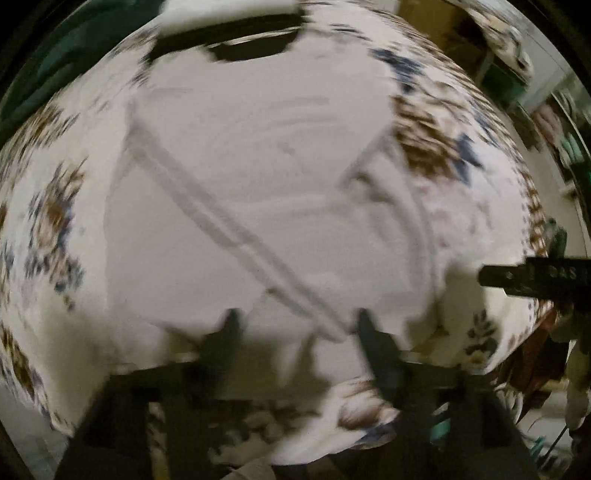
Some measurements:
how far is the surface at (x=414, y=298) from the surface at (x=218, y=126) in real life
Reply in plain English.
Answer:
The surface at (x=218, y=126) and the surface at (x=414, y=298) are 0.26 m apart.
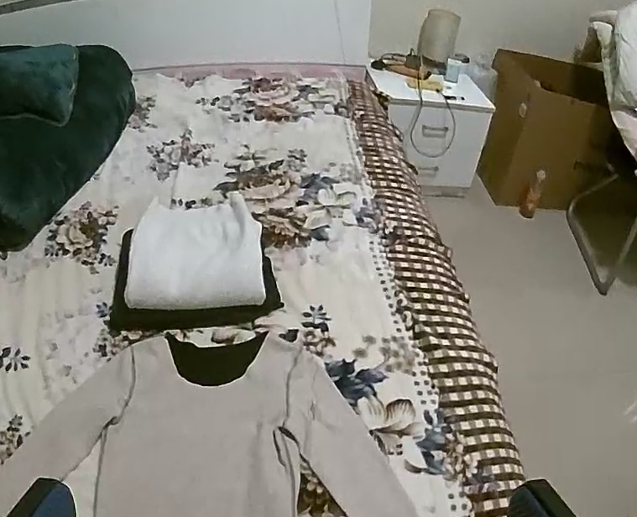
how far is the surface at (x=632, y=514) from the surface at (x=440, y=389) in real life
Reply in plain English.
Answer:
The surface at (x=440, y=389) and the surface at (x=632, y=514) are 0.91 m apart.
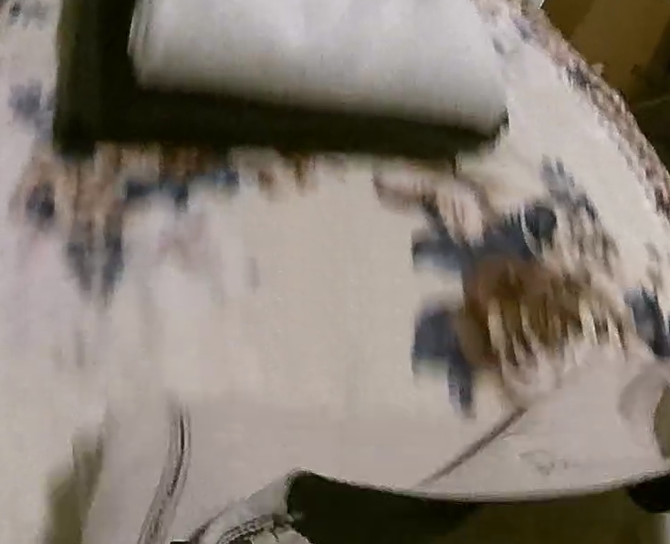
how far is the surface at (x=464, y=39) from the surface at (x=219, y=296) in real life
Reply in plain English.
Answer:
The surface at (x=219, y=296) and the surface at (x=464, y=39) are 0.25 m apart.
